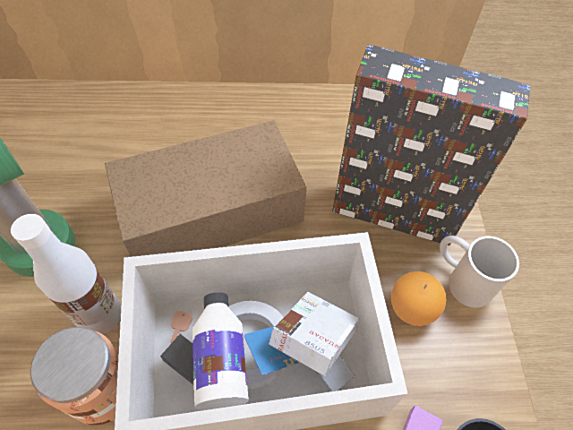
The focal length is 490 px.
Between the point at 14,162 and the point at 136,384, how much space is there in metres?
0.281

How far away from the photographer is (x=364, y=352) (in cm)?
64.9

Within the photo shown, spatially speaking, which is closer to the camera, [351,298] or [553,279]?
[351,298]

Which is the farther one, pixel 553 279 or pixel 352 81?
pixel 553 279

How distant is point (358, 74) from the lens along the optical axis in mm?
545

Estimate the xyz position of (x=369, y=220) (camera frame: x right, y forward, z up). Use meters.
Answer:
(0.131, 0.768, -0.009)

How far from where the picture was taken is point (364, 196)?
0.721m

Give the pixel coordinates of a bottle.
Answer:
[218,356]

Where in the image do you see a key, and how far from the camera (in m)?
[180,322], 0.674 m

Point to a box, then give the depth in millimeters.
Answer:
(314, 332), 569 millimeters

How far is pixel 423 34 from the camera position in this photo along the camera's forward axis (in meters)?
0.846

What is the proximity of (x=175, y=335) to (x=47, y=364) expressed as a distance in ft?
0.563

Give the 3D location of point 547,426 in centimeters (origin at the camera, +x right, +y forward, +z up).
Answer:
(71.1, 130.4, -57.7)

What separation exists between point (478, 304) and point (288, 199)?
0.309 m

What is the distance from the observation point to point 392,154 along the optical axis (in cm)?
62.9

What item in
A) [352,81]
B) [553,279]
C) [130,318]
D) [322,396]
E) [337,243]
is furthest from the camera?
[553,279]

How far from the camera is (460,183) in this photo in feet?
2.065

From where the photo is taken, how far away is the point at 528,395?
632 mm

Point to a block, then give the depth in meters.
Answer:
[180, 357], 0.602 meters

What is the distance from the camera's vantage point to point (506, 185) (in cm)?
174.3

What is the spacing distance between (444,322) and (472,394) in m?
0.101
